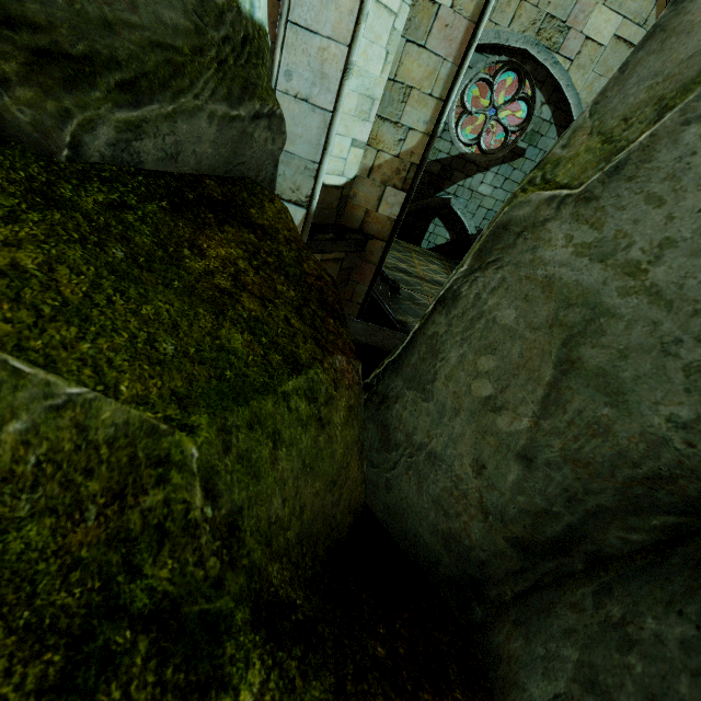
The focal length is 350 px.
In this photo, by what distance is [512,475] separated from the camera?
1182 millimetres

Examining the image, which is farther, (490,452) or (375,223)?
(375,223)

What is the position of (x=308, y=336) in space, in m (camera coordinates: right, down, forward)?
(-0.16, -0.05, 1.34)

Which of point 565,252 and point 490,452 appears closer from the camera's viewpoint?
point 565,252

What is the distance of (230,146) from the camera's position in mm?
1570

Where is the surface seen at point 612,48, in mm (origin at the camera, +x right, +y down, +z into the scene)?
(8139, -9363, 10875)

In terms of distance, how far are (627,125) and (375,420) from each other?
1.54m

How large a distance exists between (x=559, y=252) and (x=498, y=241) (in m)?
0.21

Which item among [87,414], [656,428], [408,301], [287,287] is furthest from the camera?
[408,301]

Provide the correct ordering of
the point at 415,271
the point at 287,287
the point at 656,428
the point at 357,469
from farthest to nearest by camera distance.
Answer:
the point at 415,271, the point at 357,469, the point at 287,287, the point at 656,428

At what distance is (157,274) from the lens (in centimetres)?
101

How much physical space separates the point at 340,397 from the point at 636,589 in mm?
986

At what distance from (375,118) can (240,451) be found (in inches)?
214

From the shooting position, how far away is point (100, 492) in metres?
0.71

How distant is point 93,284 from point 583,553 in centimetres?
157

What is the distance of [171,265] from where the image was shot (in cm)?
107

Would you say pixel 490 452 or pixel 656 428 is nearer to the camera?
pixel 656 428

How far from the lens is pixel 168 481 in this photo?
2.38ft

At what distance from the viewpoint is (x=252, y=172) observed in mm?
1813

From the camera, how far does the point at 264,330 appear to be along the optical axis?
1170 mm

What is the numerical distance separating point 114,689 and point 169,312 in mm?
769

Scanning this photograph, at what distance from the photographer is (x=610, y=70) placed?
11188 mm

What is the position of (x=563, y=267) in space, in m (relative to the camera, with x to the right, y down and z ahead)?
(0.65, -0.25, 1.08)
